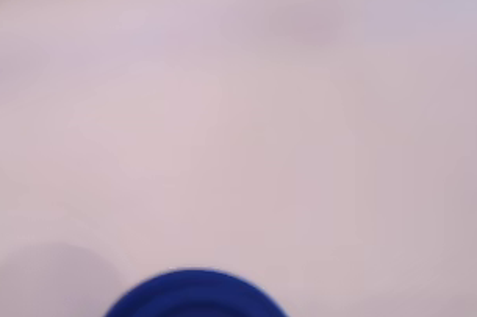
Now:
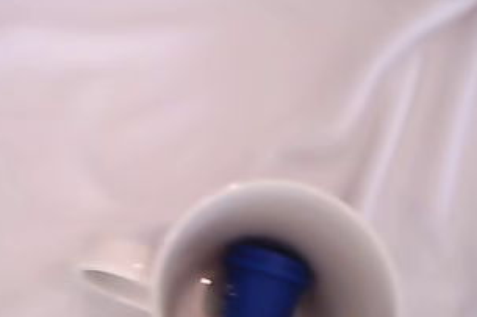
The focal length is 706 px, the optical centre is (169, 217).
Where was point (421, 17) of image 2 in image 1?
out of view
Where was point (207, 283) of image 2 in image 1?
out of view
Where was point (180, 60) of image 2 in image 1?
out of view
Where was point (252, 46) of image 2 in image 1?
out of view
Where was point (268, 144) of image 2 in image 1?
out of view
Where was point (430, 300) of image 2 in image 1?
out of view
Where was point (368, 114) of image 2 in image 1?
out of view
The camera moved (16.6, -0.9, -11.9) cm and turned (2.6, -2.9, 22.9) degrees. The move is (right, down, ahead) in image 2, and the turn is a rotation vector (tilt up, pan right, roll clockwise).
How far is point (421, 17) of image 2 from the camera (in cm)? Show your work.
In image 1: out of view, so can't triangulate
Depth by eye ≈ 36.7 cm
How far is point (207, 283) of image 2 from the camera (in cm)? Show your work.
In image 1: out of view, so can't triangulate
Depth by eye ≈ 31.3 cm
